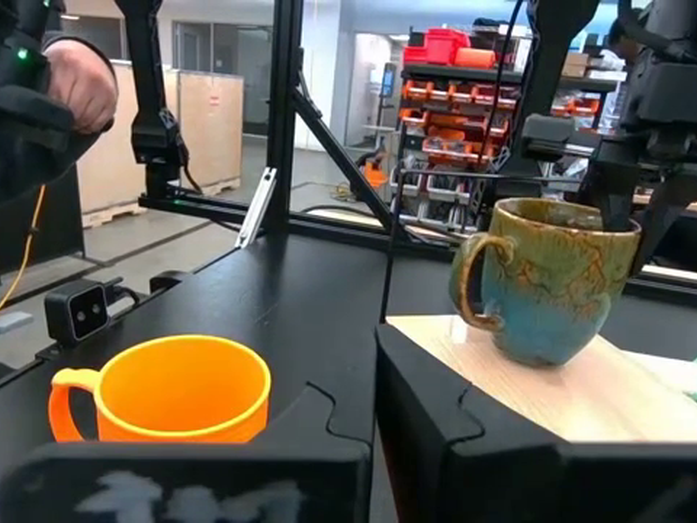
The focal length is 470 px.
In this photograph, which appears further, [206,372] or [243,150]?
[243,150]

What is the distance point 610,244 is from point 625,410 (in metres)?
0.12

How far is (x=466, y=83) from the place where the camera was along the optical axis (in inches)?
88.82

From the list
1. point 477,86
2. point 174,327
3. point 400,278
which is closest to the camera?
point 174,327

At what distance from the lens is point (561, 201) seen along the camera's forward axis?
382 millimetres

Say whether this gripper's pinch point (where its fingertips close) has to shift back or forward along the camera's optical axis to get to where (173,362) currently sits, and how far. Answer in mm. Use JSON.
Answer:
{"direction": "forward", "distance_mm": 158}

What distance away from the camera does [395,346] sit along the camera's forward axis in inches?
3.60

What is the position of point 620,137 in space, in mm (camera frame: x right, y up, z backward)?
(189, 86, -335)

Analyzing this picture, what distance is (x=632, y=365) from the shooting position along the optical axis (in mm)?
398

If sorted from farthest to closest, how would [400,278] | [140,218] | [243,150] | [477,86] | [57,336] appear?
[243,150], [140,218], [477,86], [400,278], [57,336]

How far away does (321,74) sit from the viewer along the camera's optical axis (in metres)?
4.29

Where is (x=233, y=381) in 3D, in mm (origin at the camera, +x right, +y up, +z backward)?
(-68, -70, -270)

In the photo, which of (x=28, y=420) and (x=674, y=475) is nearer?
(x=674, y=475)

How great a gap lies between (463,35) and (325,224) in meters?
1.81

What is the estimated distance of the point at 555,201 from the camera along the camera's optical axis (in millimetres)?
384

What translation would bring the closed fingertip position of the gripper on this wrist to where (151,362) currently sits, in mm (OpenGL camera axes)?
(-116, -38, -149)

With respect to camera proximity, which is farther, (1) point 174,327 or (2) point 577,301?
(1) point 174,327

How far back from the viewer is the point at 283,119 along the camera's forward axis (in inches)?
28.84

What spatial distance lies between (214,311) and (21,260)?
7.441 feet

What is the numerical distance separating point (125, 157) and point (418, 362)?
3.45 meters

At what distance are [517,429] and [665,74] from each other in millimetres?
319

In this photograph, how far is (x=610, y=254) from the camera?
0.32 metres

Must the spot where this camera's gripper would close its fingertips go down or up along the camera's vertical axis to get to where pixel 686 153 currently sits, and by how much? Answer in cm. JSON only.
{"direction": "up", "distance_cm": 9.1}

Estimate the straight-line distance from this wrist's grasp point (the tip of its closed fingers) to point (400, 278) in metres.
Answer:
0.55

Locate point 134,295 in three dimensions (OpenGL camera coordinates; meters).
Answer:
(-0.239, -0.038, -0.509)

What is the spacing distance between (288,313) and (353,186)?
0.31 m

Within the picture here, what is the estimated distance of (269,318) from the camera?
505 mm
